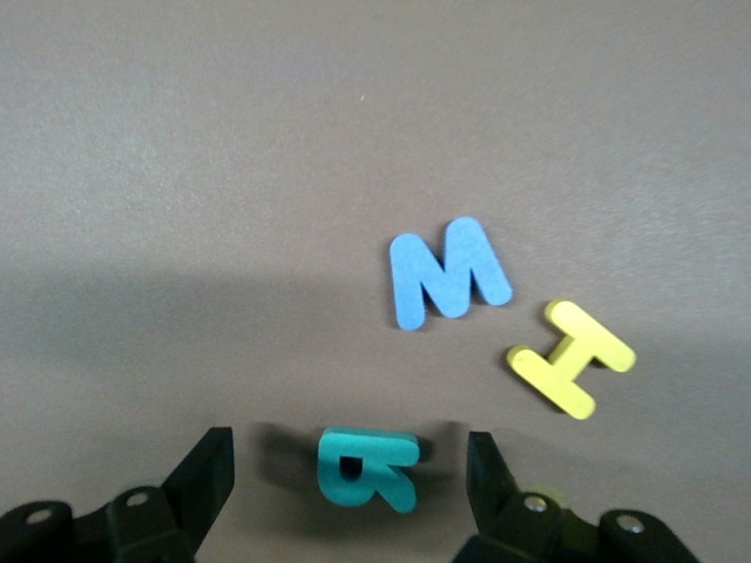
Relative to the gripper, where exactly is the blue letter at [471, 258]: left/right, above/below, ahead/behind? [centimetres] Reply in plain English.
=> Travel 4.0cm to the right, 7.3cm up and 1.2cm back.
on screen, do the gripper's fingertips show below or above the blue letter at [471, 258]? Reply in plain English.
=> In the picture, the gripper's fingertips are below the blue letter at [471, 258].
